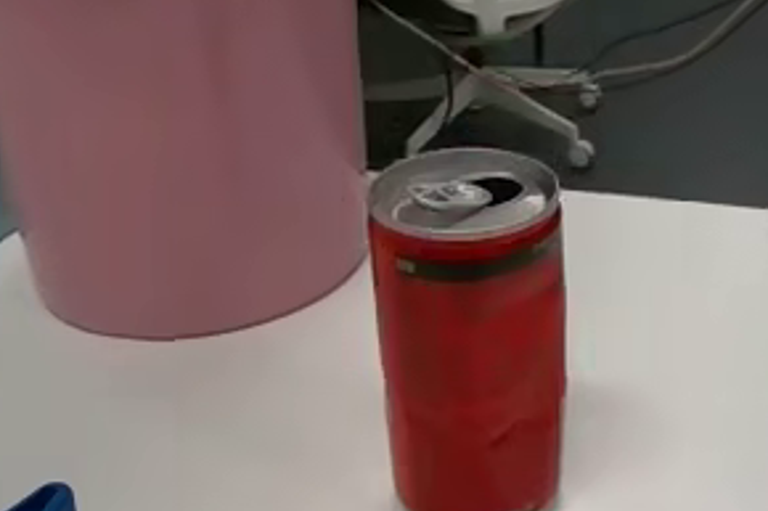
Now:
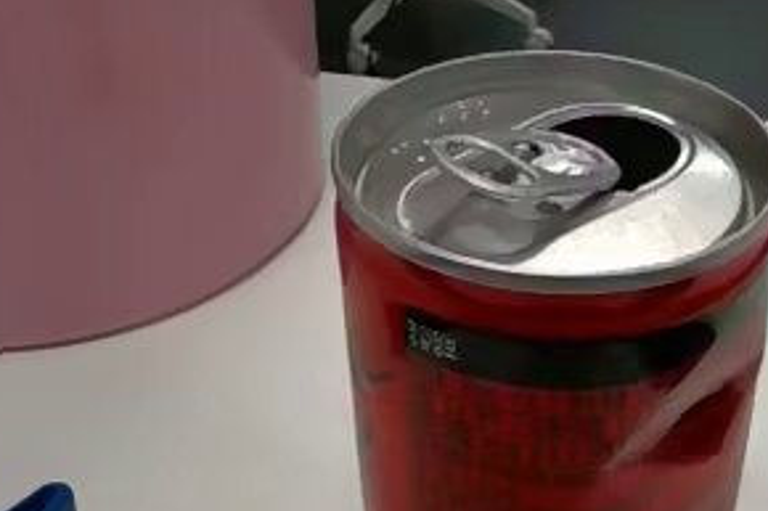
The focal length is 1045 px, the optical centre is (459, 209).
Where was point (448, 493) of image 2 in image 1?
[416, 340]
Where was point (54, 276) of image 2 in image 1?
[207, 290]
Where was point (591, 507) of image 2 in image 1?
[477, 343]
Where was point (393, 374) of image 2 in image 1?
[391, 285]
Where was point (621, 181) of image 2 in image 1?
[492, 204]
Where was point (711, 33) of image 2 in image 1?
[746, 143]
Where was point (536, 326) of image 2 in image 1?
[446, 256]
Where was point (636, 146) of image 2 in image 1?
[503, 190]
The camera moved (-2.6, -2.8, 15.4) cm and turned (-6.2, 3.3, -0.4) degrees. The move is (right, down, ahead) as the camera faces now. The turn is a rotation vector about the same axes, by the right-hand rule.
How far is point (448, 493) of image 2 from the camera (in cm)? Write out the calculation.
In image 1: (416, 340)
Lens distortion: small
Corrected for the turn = (416, 340) rotated by (6.2, -3.3, 0.4) degrees = (355, 226)
Shift in y = 226 - 493 = -267 px
Pixels from centre = 226 - 209 = 17 px
Depth = (focal length * move down - pixels from centre * move ahead) / shift = (1045 * (-2.8) - 17 * 15.4) / (-267) = (-2926 - 261.8) / (-267) = -3187.8 / (-267) = 11.9 cm
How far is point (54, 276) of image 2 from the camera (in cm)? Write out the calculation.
In image 1: (207, 290)
Lens distortion: small
Corrected for the turn = (207, 290) rotated by (6.2, -3.3, 0.4) degrees = (143, 175)
Shift in y = 175 - 276 = -101 px
Pixels from centre = 175 - 209 = -34 px
Depth = (focal length * move down - pixels from centre * move ahead) / shift = (1045 * (-2.8) - (-34) * 15.4) / (-101) = (-2926 - (-523.6)) / (-101) = -2402.4 / (-101) = 23.8 cm
